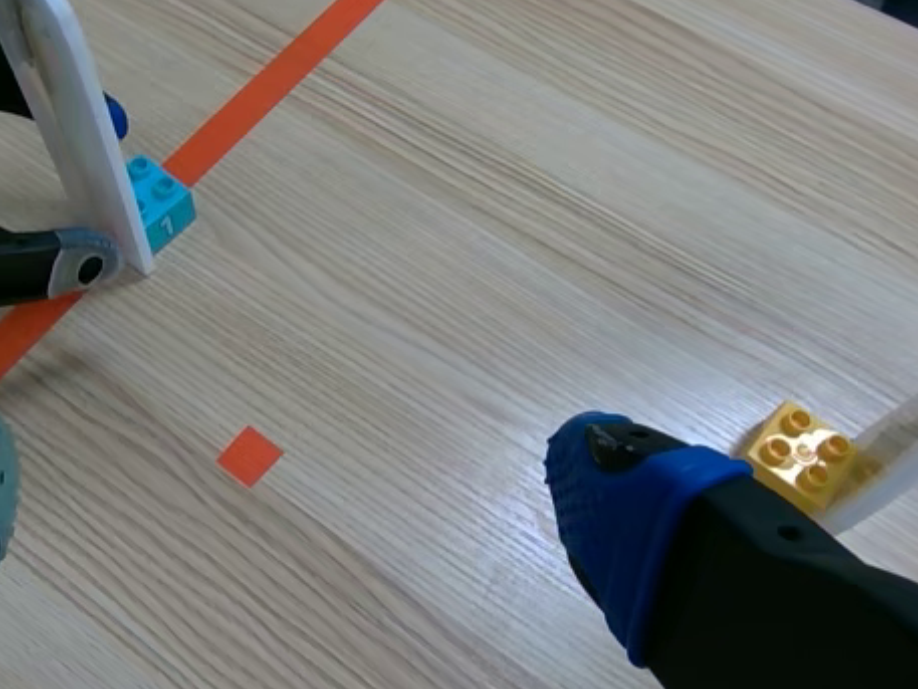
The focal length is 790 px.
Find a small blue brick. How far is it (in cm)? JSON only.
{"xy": [157, 199], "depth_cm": 34.4}
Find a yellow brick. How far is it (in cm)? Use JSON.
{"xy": [802, 448], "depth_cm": 30.1}
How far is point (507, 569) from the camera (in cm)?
30.3
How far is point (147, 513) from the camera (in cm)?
30.9
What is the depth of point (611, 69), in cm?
40.0
